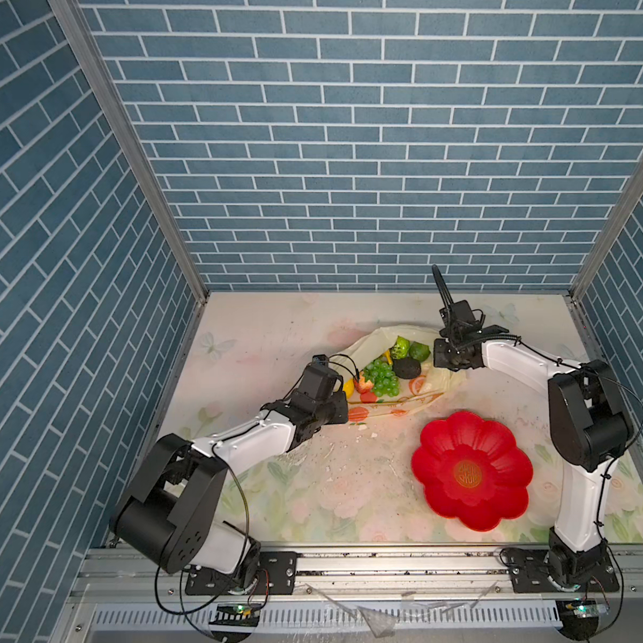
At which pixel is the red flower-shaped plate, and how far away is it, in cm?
(470, 469), 88.0 cm
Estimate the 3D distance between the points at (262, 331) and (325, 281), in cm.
25.3
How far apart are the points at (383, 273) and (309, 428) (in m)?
0.660
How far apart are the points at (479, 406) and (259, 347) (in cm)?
61.2
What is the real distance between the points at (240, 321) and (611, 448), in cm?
96.3
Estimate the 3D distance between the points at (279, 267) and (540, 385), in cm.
85.7
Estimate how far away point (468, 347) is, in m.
0.740
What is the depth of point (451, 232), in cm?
110.3
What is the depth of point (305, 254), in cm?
116.7
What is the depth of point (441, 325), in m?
0.828
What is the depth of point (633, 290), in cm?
101.4
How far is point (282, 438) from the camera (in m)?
0.611
